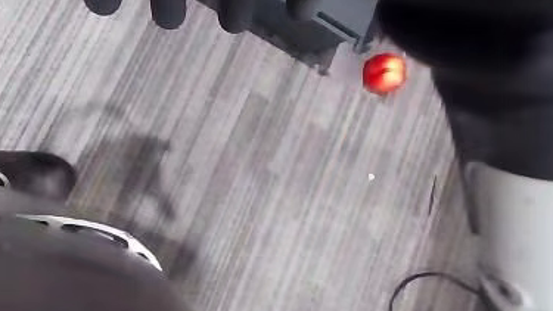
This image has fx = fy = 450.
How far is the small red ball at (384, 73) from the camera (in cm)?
72.2
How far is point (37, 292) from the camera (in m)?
0.136
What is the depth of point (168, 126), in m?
0.651
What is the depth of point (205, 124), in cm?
66.8
